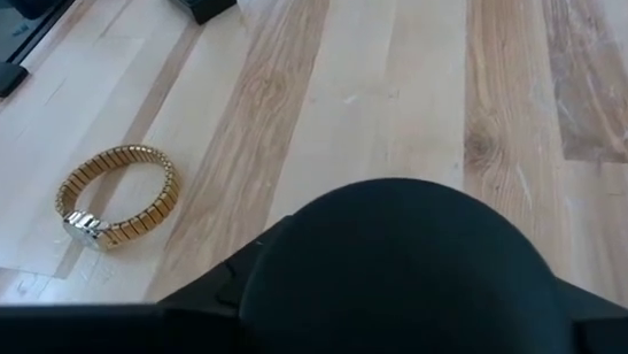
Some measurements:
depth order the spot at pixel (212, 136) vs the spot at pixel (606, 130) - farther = spot at pixel (212, 136)
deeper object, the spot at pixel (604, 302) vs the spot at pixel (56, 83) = spot at pixel (56, 83)
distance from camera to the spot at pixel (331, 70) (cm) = 21.9
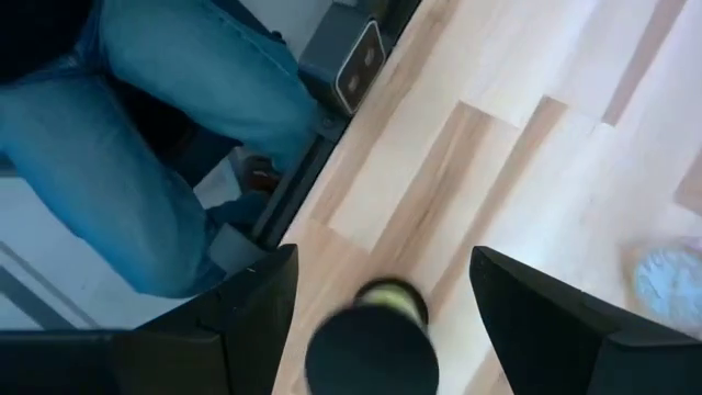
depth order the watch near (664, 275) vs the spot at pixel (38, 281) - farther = spot at pixel (38, 281)
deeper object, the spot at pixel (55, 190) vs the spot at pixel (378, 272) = spot at pixel (55, 190)
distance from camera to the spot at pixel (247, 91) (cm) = 46.5
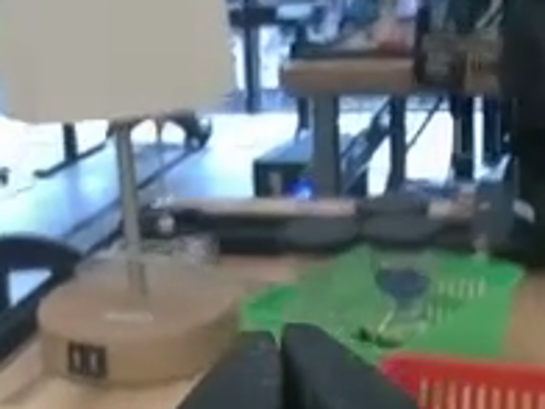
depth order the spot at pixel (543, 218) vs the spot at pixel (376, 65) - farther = spot at pixel (376, 65)
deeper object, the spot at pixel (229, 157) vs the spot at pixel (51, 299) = spot at pixel (229, 157)
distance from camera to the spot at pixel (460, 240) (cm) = 76.5
